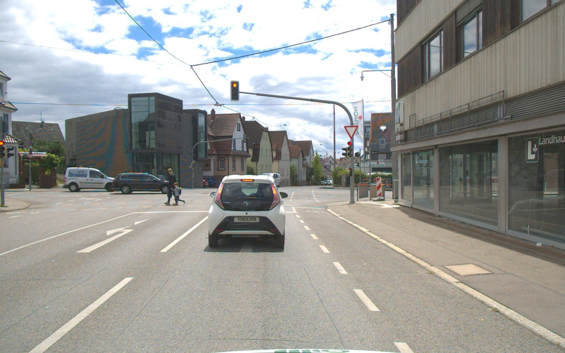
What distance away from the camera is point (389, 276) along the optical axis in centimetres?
738

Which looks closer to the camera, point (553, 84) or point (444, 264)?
point (444, 264)

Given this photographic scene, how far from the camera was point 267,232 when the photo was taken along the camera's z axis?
941cm

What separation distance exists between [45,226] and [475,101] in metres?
13.2

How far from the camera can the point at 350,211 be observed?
64.4 ft

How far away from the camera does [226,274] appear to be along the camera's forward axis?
727cm

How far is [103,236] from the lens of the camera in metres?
11.8

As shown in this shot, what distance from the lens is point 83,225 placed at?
1472 centimetres

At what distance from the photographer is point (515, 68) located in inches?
417

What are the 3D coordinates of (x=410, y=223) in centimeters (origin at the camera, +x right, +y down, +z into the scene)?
(377, 146, 1455)

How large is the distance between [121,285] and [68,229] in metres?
8.35

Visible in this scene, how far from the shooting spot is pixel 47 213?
20.8 meters

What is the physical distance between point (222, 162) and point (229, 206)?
2493 inches

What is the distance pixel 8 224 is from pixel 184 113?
43.9m

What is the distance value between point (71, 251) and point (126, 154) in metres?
45.7

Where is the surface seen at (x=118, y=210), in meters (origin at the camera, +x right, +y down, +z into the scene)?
(-7.52, 1.58, 21.23)

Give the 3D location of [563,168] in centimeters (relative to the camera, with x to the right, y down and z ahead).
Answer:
(1005, -16, 1728)

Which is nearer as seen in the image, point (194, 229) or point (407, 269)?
point (407, 269)

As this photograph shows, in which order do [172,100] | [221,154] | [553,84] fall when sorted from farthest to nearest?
[221,154]
[172,100]
[553,84]

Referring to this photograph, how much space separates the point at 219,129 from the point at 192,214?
5620cm

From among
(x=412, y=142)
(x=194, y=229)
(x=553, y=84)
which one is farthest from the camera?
(x=412, y=142)

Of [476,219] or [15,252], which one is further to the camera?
[476,219]

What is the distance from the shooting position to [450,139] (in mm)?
14192
